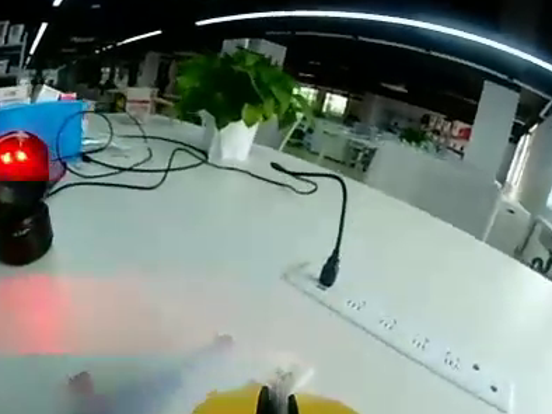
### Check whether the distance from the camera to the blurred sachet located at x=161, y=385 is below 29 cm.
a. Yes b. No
a.

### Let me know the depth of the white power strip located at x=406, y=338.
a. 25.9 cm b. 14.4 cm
a.

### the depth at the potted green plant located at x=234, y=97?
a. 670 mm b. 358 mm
a.

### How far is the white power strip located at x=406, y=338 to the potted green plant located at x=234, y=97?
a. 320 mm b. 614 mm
b.

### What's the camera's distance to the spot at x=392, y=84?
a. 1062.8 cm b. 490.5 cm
b.

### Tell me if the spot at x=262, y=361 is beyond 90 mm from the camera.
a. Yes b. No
a.

